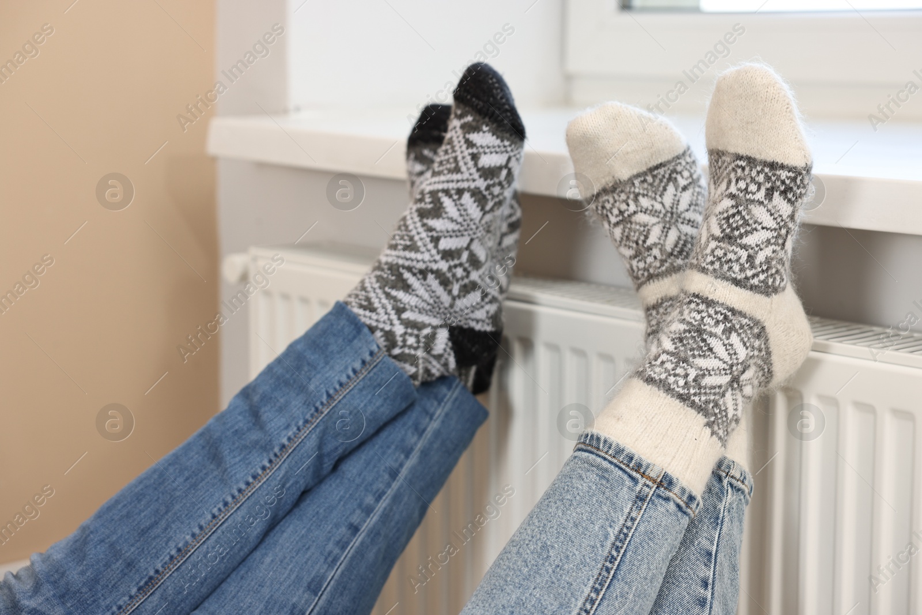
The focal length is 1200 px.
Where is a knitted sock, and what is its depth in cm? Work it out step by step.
Location: (725, 290)
Endpoints: (677, 474), (780, 79)
Size in pixels = √((780 − 677)² + (474 − 79)²) = 408 px
Real size ≈ 32.9 cm
Depth = focal length × real size ÷ size in pixels = 1200 × 32.9 ÷ 408 = 96.8 cm
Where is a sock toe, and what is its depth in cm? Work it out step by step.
Location: (620, 142)
Endpoints: (568, 147), (681, 136)
Size in pixels = √((681 − 568)² + (147 − 136)²) = 114 px
Real size ≈ 10.1 cm
Depth = focal length × real size ÷ size in pixels = 1200 × 10.1 ÷ 114 = 106.3 cm
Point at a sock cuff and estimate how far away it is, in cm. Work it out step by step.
Location: (662, 433)
Endpoints: (612, 399), (713, 467)
Size in pixels = √((713 − 612)² + (467 − 399)²) = 122 px
Real size ≈ 9.1 cm
Depth = focal length × real size ÷ size in pixels = 1200 × 9.1 ÷ 122 = 89.5 cm
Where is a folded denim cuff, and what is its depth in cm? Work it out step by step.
Location: (640, 467)
Endpoints: (583, 433), (700, 504)
Size in pixels = √((700 − 583)² + (504 − 433)²) = 137 px
Real size ≈ 10.1 cm
Depth = focal length × real size ÷ size in pixels = 1200 × 10.1 ÷ 137 = 88.5 cm
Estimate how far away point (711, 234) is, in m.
0.997
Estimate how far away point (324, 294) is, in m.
1.271
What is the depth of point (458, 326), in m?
1.100
